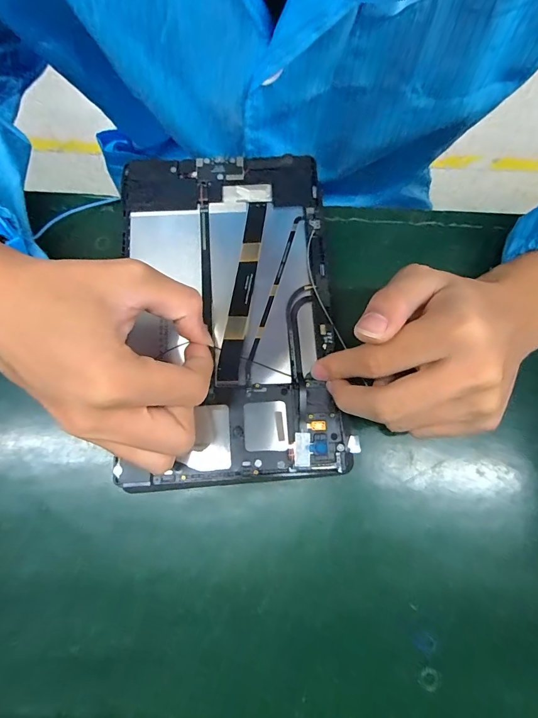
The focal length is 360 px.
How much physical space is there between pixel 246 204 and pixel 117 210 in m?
0.11

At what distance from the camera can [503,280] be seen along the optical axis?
23.3 cm

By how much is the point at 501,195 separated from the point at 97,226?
4.360ft

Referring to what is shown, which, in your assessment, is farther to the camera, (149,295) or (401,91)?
(401,91)

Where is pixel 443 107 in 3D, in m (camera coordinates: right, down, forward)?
(0.118, -0.170, 0.245)

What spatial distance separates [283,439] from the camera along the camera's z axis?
0.24m

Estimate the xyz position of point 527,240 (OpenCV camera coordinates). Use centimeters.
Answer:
(18.0, -8.2, 25.3)

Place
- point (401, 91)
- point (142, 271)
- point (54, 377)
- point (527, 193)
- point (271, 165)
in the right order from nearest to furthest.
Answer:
1. point (54, 377)
2. point (142, 271)
3. point (401, 91)
4. point (271, 165)
5. point (527, 193)

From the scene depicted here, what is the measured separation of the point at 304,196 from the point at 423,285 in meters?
0.13

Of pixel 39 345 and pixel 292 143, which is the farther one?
pixel 292 143

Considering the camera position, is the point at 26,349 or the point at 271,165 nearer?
the point at 26,349

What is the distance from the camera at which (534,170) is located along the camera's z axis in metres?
1.13

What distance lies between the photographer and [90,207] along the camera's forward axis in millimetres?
285

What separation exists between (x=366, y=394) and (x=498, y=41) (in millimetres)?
218

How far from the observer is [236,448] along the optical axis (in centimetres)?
24.0

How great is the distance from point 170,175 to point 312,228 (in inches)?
4.67

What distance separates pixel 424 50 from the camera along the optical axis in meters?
0.22

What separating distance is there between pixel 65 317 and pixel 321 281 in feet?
0.55

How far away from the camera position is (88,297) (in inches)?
7.29

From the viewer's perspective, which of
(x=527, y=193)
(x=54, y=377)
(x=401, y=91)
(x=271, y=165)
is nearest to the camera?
(x=54, y=377)

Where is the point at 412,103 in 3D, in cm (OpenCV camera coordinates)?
(9.8, -17.4, 24.8)

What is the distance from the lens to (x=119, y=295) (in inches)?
7.50

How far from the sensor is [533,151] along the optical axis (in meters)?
1.11
